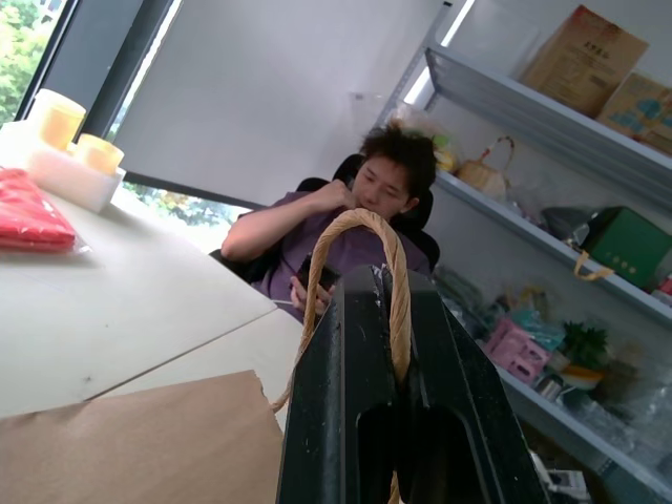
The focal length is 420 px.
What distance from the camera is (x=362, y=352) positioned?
0.207 feet

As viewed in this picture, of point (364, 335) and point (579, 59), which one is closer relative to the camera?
point (364, 335)

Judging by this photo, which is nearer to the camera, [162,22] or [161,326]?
[161,326]

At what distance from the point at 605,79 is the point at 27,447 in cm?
167.6

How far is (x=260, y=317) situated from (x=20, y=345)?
0.329 m

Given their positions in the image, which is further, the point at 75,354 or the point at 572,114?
the point at 572,114

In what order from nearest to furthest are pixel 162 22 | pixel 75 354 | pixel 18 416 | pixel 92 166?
pixel 18 416
pixel 75 354
pixel 92 166
pixel 162 22

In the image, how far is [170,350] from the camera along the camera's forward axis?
1.374ft

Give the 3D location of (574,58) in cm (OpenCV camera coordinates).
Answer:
(80.7, -65.9, 137.8)

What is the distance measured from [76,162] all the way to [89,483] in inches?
17.42

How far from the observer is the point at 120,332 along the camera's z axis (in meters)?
0.397

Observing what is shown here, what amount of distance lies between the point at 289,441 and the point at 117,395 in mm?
331

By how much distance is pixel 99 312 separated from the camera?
0.403m

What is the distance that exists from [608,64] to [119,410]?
164.6 cm

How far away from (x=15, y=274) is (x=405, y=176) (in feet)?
2.468

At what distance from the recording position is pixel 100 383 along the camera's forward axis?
32.7 centimetres

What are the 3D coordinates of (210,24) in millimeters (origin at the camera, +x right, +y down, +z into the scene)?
(-289, -526, 941)

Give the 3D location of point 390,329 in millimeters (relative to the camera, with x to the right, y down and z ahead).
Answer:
(9, 13, 69)

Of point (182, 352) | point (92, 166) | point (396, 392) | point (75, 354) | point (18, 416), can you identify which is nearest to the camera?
point (396, 392)

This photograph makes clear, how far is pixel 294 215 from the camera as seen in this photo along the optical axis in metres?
1.023

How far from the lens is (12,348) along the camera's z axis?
30.7 centimetres

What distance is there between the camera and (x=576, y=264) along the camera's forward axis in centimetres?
131.8

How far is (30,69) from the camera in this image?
93.0cm
